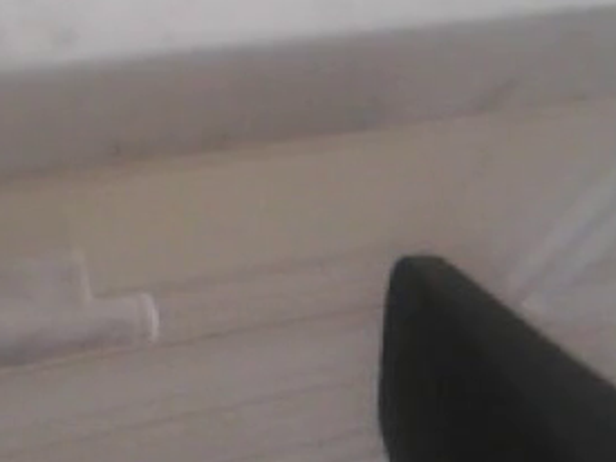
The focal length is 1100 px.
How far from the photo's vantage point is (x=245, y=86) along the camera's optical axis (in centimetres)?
9.0

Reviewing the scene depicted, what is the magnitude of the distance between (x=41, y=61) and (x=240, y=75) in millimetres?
17

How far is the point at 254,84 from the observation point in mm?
90

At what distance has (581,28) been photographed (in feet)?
0.337

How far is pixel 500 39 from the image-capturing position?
99 millimetres

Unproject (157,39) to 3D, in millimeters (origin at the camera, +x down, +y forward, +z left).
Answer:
(-15, 83, 11)

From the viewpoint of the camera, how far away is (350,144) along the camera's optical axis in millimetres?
118

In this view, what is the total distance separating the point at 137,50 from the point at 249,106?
0.046ft

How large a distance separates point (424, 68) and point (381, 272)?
5.8 centimetres

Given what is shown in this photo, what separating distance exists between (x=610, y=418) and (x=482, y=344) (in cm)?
1.3

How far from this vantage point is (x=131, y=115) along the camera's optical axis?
3.46 inches

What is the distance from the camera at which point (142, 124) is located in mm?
90

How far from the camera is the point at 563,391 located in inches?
3.70

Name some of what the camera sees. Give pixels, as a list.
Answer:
- small white tab handle (36, 326)

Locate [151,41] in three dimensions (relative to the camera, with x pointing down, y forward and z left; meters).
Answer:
(-0.014, 0.083, 0.012)
